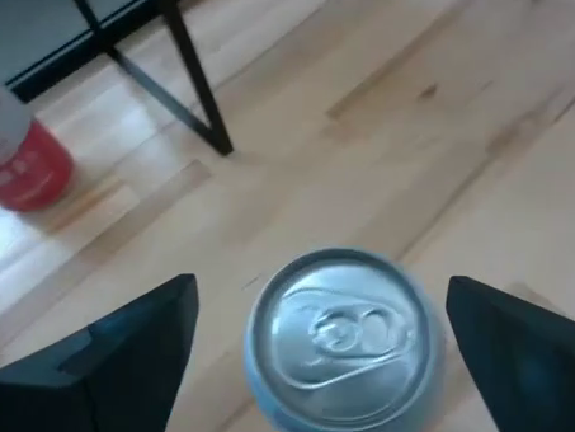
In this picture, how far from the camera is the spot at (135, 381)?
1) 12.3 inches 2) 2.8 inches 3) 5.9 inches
2)
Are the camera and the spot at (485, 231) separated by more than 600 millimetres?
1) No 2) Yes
1)
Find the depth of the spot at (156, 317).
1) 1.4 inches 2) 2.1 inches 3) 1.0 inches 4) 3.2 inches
4)
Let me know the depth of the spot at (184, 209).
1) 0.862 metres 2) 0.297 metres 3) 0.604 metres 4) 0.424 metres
2)
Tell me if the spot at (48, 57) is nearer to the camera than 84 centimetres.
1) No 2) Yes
2)
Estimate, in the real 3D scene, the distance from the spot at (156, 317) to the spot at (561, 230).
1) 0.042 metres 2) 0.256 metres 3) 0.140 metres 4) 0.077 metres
2)
